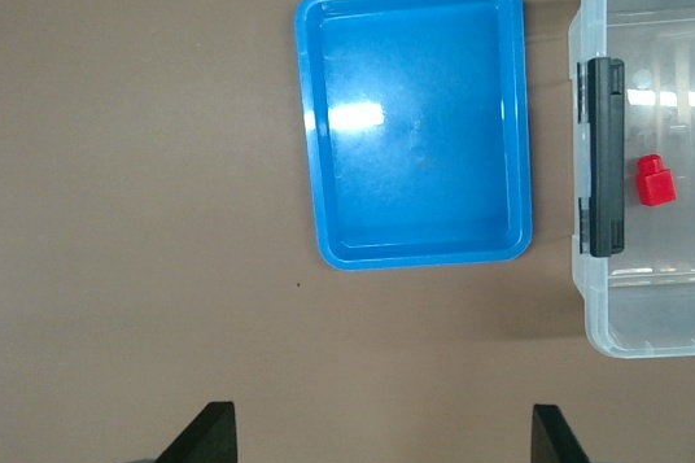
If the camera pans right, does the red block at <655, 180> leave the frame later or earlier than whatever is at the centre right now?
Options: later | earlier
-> later
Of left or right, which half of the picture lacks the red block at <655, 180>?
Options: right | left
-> left
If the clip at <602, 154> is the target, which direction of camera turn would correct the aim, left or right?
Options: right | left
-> right
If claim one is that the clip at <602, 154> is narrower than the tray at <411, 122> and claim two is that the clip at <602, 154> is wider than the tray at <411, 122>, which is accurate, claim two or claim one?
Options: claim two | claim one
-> claim one
